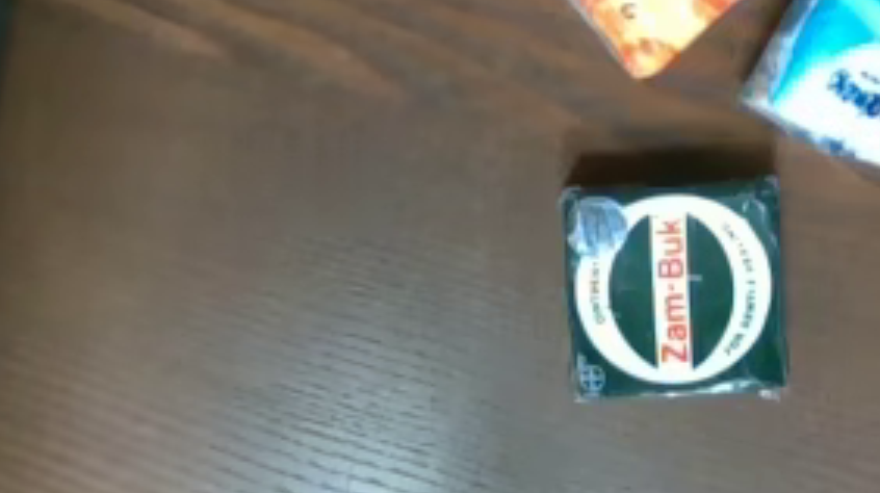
Taking min over x of the image's centre point and the small green Zam-Buk box located at <675, 251>, which would be picked, the centre or the object?
Answer:
the centre
After spinning the image a full circle, would the small green Zam-Buk box located at <675, 251> lie right or left of centre?
Answer:
right
